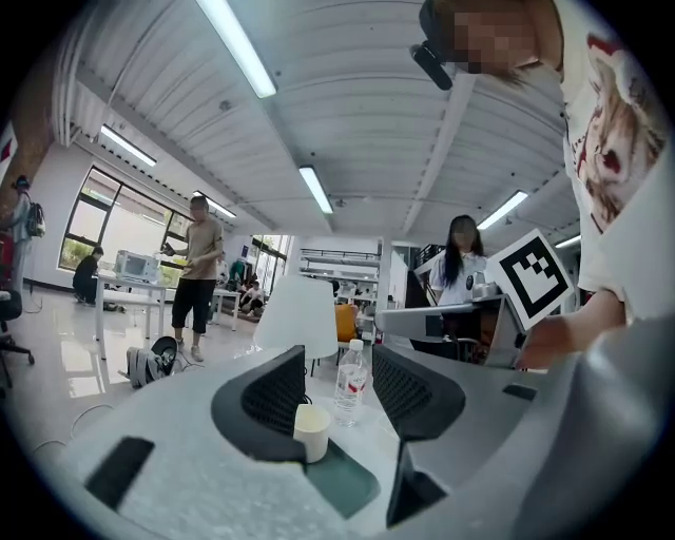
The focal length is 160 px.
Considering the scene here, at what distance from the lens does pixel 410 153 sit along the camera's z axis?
1772mm

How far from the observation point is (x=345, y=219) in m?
3.962

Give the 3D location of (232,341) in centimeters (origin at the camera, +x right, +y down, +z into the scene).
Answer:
(-172.7, 118.2, 222.0)

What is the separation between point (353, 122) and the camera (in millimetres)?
1475

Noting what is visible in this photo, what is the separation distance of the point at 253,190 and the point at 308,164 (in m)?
1.536

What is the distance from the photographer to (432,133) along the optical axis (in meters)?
1.385

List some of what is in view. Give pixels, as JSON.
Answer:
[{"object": "cup", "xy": [310, 432]}]

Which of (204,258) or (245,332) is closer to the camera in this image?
(204,258)

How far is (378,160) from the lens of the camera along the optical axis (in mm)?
2019

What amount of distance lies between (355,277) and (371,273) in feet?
1.538

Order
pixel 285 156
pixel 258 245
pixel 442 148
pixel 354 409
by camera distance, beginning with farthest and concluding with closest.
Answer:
pixel 258 245, pixel 285 156, pixel 442 148, pixel 354 409

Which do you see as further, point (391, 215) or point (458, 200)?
point (391, 215)

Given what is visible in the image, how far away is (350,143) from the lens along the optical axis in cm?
179.3

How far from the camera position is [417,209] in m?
2.788

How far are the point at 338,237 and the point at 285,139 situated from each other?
10.275 ft

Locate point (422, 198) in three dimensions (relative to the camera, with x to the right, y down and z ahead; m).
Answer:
(1.468, -1.227, 2.436)

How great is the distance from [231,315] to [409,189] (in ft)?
16.857

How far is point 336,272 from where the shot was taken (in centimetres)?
384.0
